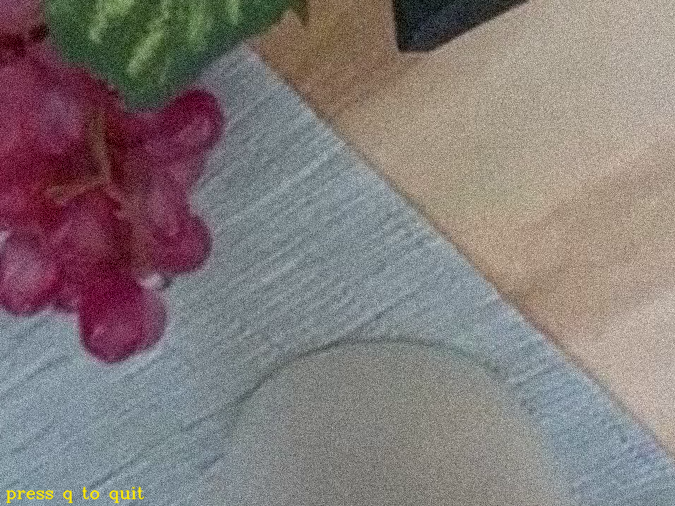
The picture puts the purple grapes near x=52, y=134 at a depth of 7 inches.
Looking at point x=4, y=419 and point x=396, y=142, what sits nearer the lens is point x=396, y=142.
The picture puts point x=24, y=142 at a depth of 6 inches.
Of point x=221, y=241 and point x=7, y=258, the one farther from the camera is point x=221, y=241.
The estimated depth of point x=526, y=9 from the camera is 8 inches.
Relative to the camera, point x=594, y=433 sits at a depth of 12 inches.
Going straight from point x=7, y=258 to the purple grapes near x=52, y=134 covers 2 inches.
